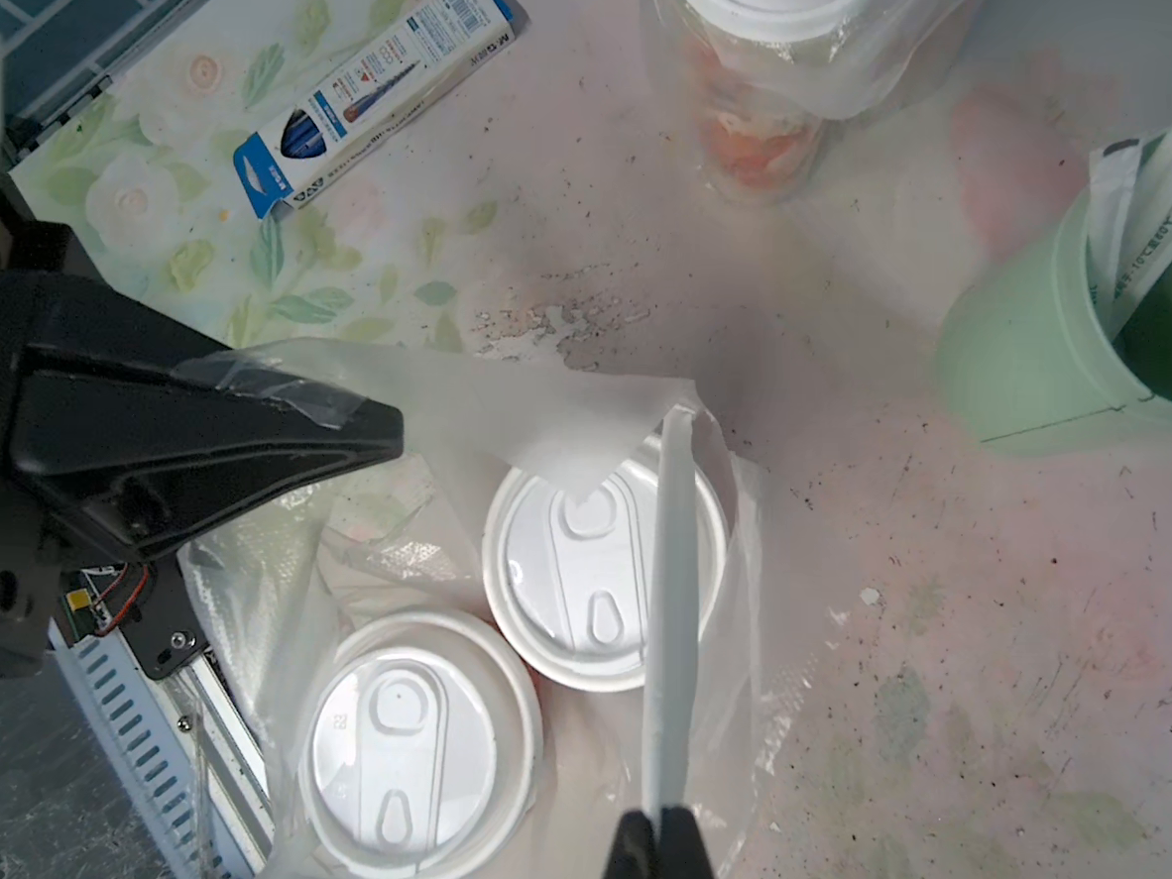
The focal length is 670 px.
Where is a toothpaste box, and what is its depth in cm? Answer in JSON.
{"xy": [443, 41], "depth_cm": 43.3}
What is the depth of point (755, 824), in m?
0.392
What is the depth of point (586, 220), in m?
0.432
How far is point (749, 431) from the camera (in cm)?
41.3
